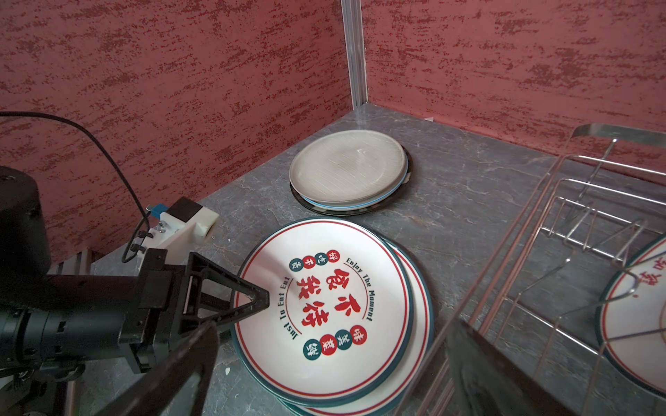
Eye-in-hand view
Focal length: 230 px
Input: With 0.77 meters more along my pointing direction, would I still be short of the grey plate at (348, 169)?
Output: nope
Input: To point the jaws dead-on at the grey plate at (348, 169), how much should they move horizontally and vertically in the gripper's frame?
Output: right: 0.039 meters and down: 0.054 meters
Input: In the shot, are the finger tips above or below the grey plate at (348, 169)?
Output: below
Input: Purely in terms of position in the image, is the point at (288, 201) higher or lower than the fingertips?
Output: higher
